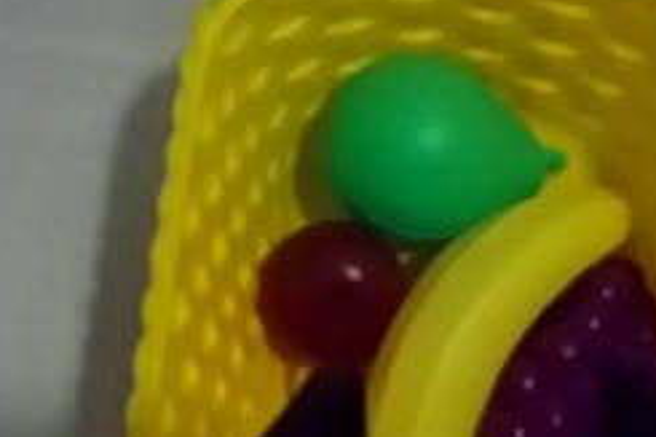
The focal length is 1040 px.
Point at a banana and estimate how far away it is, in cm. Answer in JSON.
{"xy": [502, 272], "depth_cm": 32.9}
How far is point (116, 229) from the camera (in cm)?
40.6
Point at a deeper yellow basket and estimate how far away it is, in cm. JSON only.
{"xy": [614, 41], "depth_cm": 37.4}
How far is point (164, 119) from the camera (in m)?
0.43
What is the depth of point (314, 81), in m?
0.38
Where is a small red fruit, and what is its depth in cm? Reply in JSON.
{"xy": [333, 274], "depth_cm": 35.1}
